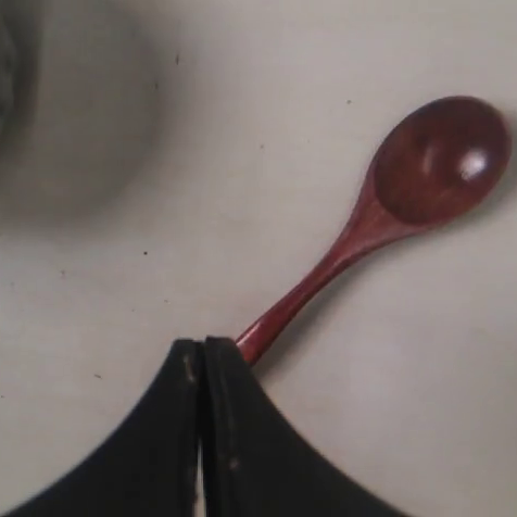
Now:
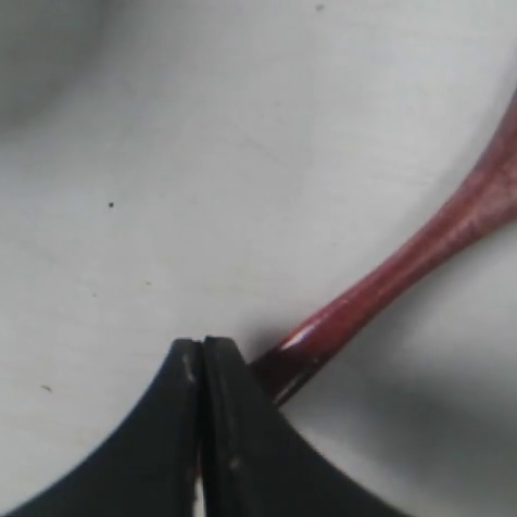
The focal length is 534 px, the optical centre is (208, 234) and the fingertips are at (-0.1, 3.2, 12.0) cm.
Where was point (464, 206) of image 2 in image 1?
[340, 249]
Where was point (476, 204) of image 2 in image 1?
[346, 247]
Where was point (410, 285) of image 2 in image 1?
[315, 293]
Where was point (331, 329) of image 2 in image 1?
[273, 321]
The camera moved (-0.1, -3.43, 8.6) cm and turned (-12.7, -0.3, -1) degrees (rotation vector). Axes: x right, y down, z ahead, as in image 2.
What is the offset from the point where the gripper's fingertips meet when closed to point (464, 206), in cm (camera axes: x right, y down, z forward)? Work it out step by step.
In image 1: (340, 249)
Lens distortion: small
Without the rotation = (340, 249) rotated by (12.7, 0.3, 1) degrees = (346, 132)
Shift in x = 346 - 464 = -118 px
Pixels from centre = 346 - 208 = 138 px
Depth = (focal length · move right - pixels from centre · move ahead) / shift = (534 · (-0.1) - 138 · 8.6) / (-118) = (-53.4 - 1186.8) / (-118) = -1240.2 / (-118) = 10.5 cm
Right of the camera = (x - centre x) · depth / focal length = (464 - 208) · 10.5 / 534 = 5.0 cm
Down from the camera = (y - centre y) · depth / focal length = (206 - 234) · 10.5 / 534 = -0.6 cm
Offset = (right, down, depth) - fingertips = (5.0, -0.6, 10.5) - (-0.1, 3.2, 12.0) = (5.1, -3.8, -1.5) cm
Between the fingers? no
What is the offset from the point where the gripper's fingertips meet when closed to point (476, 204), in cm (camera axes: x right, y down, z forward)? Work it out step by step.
In image 1: (346, 247)
Lens distortion: small
Without the rotation = (346, 247) rotated by (12.7, 0.3, 1) degrees = (352, 130)
Shift in x = 352 - 476 = -124 px
Pixels from centre = 352 - 208 = 144 px
Depth = (focal length · move right - pixels from centre · move ahead) / shift = (534 · (-0.1) - 144 · 8.6) / (-124) = (-53.4 - 1238.4) / (-124) = -1291.8 / (-124) = 10.4 cm
Right of the camera = (x - centre x) · depth / focal length = (476 - 208) · 10.4 / 534 = 5.2 cm
Down from the camera = (y - centre y) · depth / focal length = (204 - 234) · 10.4 / 534 = -0.6 cm
Offset = (right, down, depth) - fingertips = (5.2, -0.6, 10.4) - (-0.1, 3.2, 12.0) = (5.3, -3.8, -1.6) cm
Between the fingers? no
